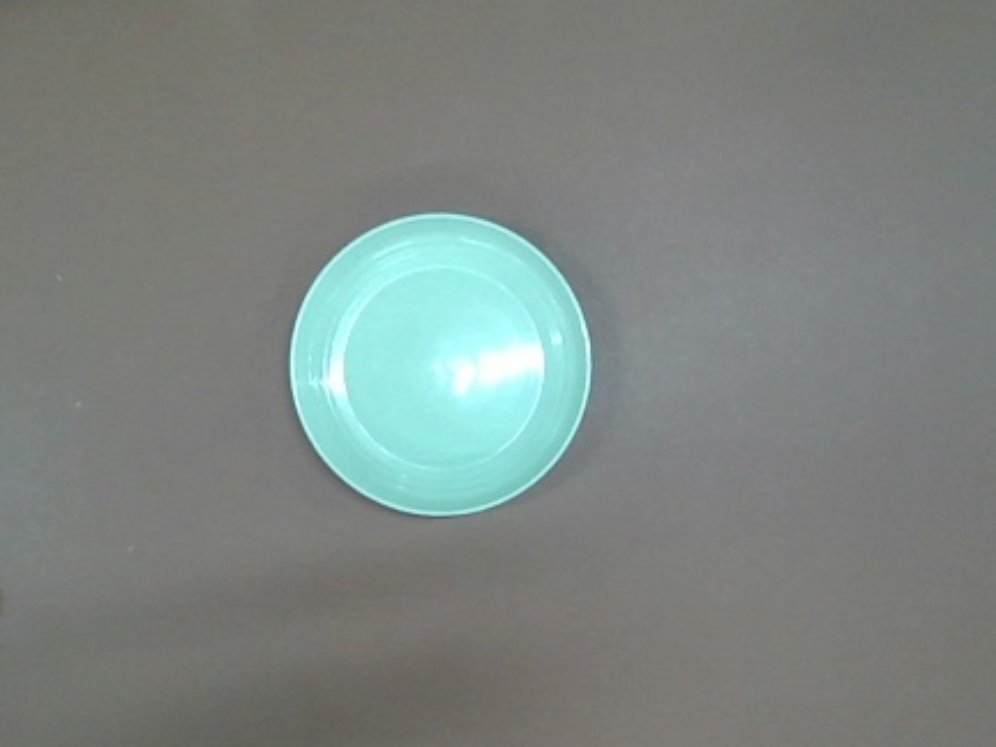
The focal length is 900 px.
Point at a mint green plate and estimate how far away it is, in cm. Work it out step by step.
Position in the image: (441, 370)
Edges: (440, 215), (440, 515)
Size in the image = 515 − 215 = 300 px
Actual size ≈ 19.7 cm
Depth = focal length × actual size ÷ size in the image = 900 × 19.7 ÷ 300 = 59.1 cm
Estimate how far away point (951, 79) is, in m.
0.60
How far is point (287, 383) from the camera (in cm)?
60.9
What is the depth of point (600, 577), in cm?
61.5
